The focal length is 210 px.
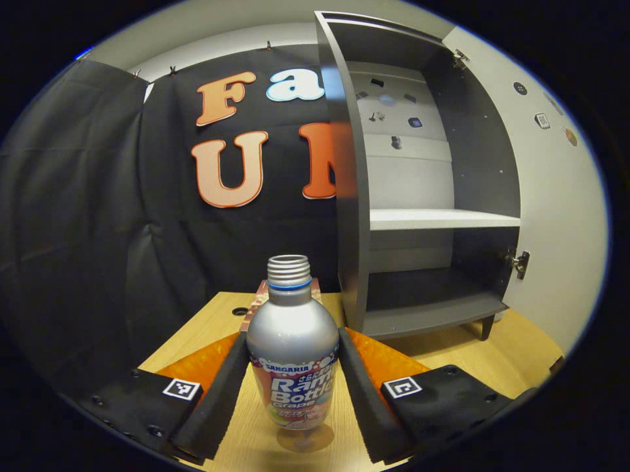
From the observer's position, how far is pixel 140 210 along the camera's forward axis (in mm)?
632

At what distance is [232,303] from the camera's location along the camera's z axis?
668 mm

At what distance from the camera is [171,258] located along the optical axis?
29.31 inches

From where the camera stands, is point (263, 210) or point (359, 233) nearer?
point (359, 233)

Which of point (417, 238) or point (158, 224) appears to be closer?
point (417, 238)

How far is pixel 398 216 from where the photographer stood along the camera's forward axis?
317mm

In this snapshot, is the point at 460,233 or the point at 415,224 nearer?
the point at 415,224

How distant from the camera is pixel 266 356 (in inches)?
3.91

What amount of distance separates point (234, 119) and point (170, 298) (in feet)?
2.96

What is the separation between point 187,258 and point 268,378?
869mm

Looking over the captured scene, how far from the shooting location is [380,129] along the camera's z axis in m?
0.52

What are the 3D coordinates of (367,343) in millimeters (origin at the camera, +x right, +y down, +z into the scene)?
(35, 77, 114)

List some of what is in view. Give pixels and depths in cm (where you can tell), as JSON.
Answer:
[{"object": "square black-and-white coded tag", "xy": [181, 389]}, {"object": "bottle", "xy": [294, 353], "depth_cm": 9.7}]

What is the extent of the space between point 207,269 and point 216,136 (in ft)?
2.08

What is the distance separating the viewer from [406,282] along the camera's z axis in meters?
0.48

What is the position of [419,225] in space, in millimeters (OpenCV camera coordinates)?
(147, -17, 267)

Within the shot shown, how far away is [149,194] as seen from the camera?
660 mm

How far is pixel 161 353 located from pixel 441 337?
2.327 ft
